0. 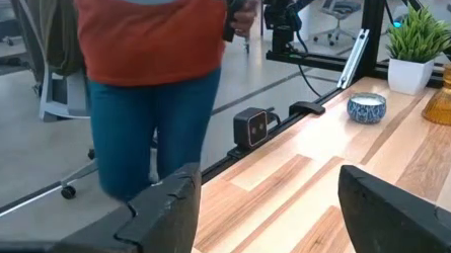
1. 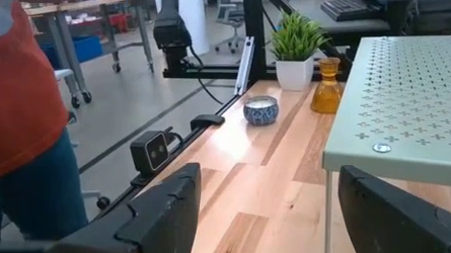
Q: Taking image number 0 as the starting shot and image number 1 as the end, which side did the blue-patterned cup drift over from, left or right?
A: right
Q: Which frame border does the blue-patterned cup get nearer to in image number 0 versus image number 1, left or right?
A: right
